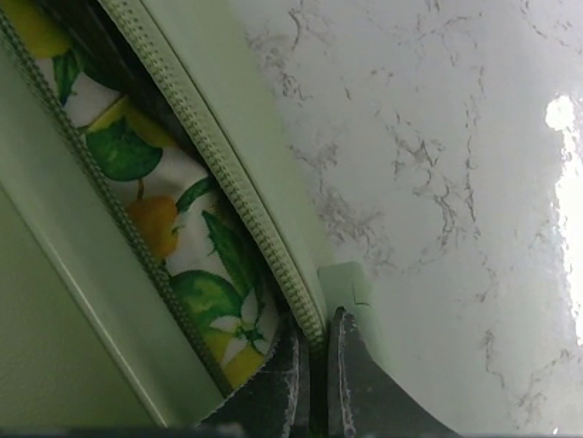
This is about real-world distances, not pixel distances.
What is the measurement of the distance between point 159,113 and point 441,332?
16.6 cm

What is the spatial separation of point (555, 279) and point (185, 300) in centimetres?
15.4

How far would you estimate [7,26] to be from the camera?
0.112 meters

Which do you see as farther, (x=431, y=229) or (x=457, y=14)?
(x=431, y=229)

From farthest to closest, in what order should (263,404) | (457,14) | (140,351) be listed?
(457,14) > (140,351) > (263,404)

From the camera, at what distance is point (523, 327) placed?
0.223 m

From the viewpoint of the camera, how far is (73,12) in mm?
115

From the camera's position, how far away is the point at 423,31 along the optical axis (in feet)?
0.645

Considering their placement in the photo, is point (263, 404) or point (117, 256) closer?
point (263, 404)

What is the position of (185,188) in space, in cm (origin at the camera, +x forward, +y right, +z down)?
(12.1, -2.2, -0.6)

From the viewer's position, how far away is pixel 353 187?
0.745ft

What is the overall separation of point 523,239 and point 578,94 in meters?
0.057

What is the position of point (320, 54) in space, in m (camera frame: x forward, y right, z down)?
(0.212, 0.011, -0.062)

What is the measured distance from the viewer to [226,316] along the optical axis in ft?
0.409

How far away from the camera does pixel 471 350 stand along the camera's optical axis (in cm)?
23.5

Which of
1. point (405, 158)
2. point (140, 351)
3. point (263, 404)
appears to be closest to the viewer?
point (263, 404)

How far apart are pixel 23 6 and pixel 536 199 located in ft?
0.566

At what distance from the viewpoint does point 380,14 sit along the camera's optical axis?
199 millimetres

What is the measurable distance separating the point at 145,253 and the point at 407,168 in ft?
0.410

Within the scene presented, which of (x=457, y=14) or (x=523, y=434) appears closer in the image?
(x=457, y=14)

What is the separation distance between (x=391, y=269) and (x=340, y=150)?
55 millimetres

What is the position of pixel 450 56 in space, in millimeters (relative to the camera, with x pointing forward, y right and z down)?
(196, 56, -57)

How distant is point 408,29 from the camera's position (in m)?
0.198
